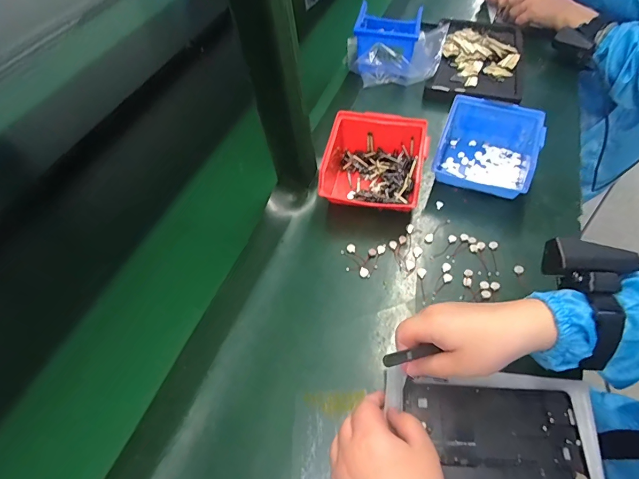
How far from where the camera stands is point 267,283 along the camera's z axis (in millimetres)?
433

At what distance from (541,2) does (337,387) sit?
75.2 cm

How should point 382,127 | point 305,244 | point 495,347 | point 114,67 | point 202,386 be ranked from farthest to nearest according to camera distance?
1. point 114,67
2. point 382,127
3. point 305,244
4. point 202,386
5. point 495,347

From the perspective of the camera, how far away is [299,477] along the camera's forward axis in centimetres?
31.3

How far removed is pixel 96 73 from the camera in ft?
2.746

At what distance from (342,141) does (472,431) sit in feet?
1.303

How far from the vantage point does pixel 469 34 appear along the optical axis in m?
0.699

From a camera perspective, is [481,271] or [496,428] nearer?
[496,428]

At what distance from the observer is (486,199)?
1.585 feet

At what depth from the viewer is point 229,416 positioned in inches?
13.55

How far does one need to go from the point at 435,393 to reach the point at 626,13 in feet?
2.289

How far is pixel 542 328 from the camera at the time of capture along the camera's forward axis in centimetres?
27.3

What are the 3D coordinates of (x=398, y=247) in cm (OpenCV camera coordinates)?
(9.7, 1.1, 44.9)

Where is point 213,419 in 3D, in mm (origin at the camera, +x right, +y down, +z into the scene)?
(-95, 166, 345)

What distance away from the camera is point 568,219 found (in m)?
0.454

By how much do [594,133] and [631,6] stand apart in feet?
0.695

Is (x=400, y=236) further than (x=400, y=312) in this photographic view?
Yes

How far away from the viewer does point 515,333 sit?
279 mm

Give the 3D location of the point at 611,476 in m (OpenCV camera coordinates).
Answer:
(0.289, 0.234, 0.325)

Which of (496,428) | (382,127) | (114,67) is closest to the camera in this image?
(496,428)

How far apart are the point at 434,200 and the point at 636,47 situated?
41.5cm

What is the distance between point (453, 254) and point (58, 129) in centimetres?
81.5

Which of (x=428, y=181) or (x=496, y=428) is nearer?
(x=496, y=428)
